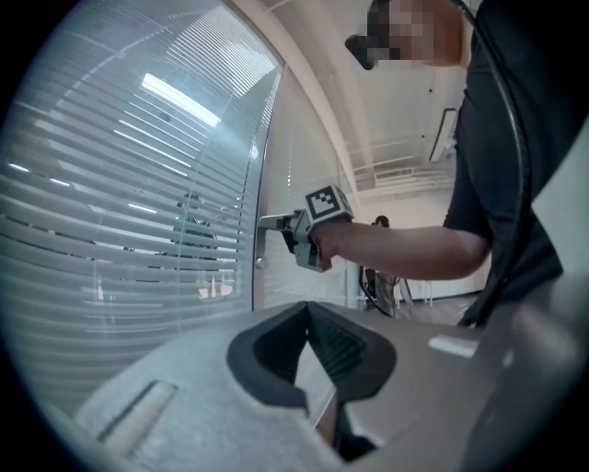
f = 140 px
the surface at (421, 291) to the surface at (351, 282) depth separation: 1.16 m.
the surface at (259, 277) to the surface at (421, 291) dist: 3.90 m.
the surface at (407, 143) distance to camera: 2.21 m.
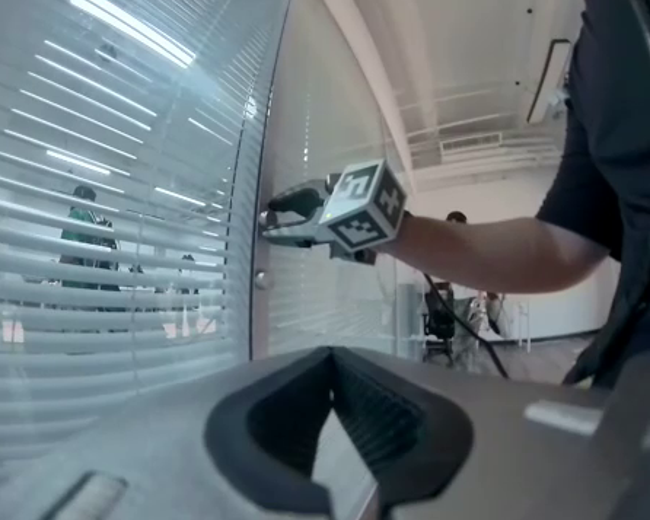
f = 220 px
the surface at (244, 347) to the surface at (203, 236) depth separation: 0.05 m.
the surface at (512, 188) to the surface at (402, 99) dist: 2.32 m.
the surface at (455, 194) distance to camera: 3.29 m.
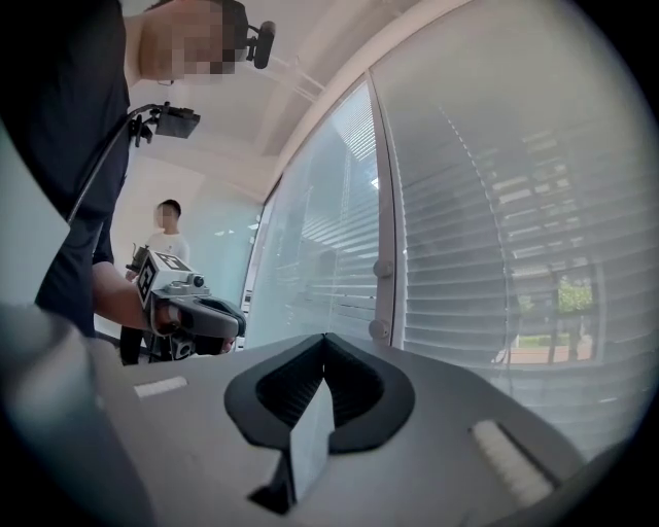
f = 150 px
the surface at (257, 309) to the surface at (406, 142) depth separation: 0.61 m.
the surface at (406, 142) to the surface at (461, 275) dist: 0.31 m.
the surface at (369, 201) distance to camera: 0.35 m.
